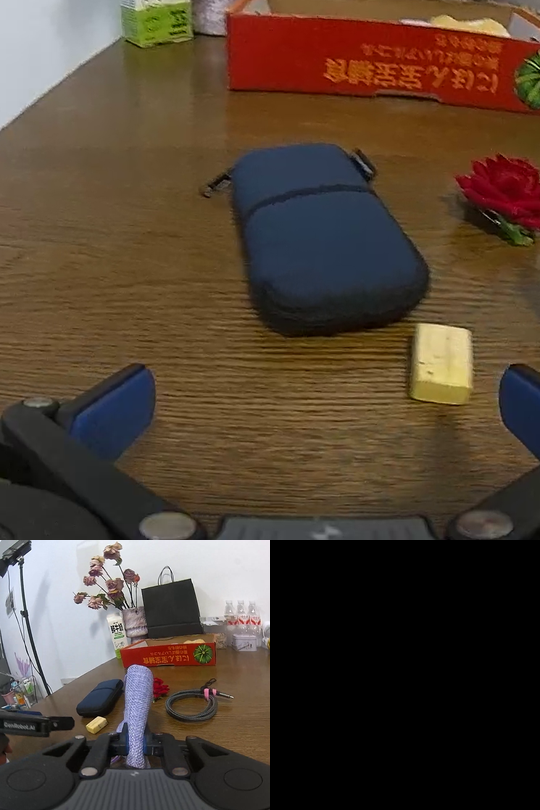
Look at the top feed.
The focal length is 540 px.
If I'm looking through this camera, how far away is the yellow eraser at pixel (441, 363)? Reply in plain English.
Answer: Measured from the camera, the yellow eraser at pixel (441, 363) is 0.195 m away.
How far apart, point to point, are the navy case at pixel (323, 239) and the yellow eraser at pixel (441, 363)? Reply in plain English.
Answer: The yellow eraser at pixel (441, 363) lies at a distance from the navy case at pixel (323, 239) of about 0.074 m.
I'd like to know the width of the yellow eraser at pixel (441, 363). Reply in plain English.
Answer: The yellow eraser at pixel (441, 363) is approximately 0.024 m in width.
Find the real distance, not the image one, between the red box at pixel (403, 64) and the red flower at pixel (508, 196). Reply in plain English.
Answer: In the real scene, the red box at pixel (403, 64) and the red flower at pixel (508, 196) are separated by 0.214 m, point to point.
